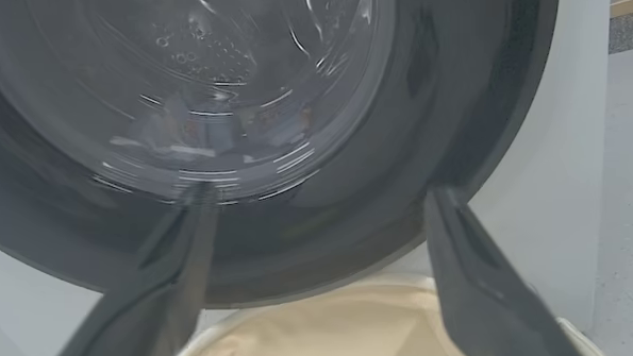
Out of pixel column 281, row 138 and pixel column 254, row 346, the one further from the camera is pixel column 254, row 346.
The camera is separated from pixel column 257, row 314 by 0.503 m.
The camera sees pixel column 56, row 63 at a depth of 0.403 m.
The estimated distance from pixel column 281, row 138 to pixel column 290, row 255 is 0.095 m.
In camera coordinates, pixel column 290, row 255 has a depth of 0.427 m.
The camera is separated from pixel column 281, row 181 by 0.424 m.
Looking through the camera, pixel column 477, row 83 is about 0.341 m away.
